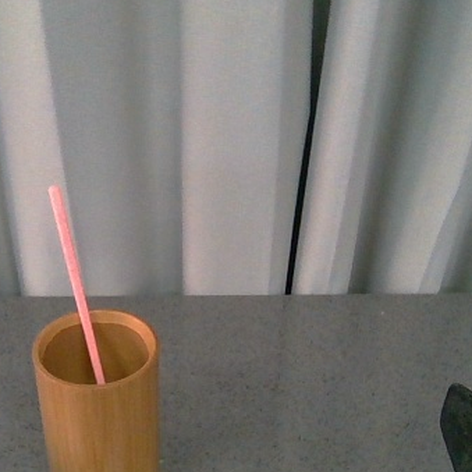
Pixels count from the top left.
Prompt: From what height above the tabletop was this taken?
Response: It's 34.6 cm up.

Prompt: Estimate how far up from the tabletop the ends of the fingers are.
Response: The tips are 27.7 cm up.

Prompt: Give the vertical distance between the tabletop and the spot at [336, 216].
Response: It's 10.1 cm up.

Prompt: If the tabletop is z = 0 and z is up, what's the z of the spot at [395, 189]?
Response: Its height is 12.1 cm.

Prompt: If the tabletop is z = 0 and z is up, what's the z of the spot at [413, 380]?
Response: Its height is 0.0 cm.

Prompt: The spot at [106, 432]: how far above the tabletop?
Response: It's 9.1 cm up.

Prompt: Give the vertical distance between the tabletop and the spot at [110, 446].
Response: It's 7.9 cm up.

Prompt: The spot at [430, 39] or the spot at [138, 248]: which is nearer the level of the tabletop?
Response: The spot at [138, 248] is lower.

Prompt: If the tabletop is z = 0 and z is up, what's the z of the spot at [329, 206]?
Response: It's 11.3 cm up.

